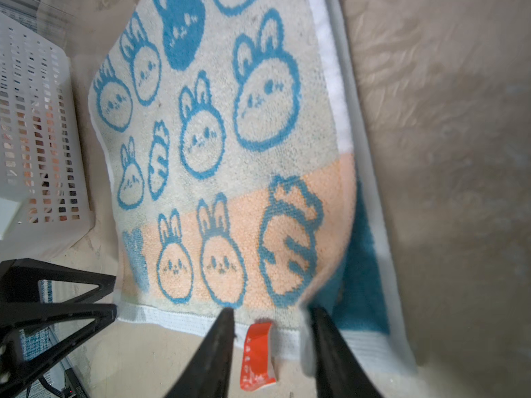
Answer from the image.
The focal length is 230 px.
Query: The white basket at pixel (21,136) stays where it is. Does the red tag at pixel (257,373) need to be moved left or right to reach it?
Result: left
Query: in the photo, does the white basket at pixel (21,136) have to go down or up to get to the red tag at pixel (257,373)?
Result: down
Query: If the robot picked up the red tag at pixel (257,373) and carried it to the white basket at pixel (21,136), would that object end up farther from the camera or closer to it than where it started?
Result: farther
